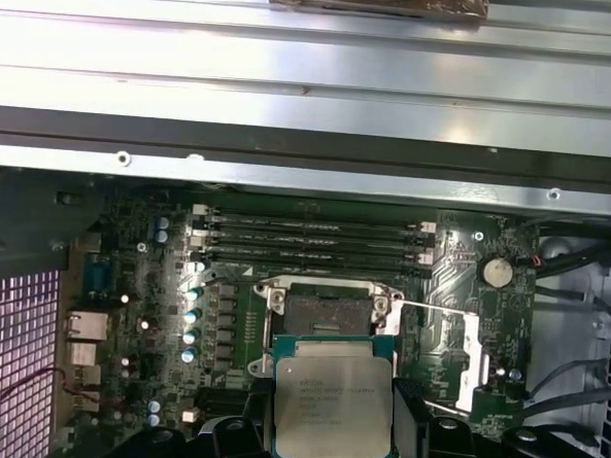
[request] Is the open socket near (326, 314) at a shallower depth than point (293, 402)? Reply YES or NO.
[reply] NO
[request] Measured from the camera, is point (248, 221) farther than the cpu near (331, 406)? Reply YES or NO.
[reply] YES
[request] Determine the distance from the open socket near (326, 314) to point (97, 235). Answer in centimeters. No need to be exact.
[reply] About 16 cm
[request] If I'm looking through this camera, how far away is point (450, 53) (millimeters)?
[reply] About 307 mm
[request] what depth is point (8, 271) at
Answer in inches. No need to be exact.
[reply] About 8 in
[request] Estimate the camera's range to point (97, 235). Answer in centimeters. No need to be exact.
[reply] About 25 cm
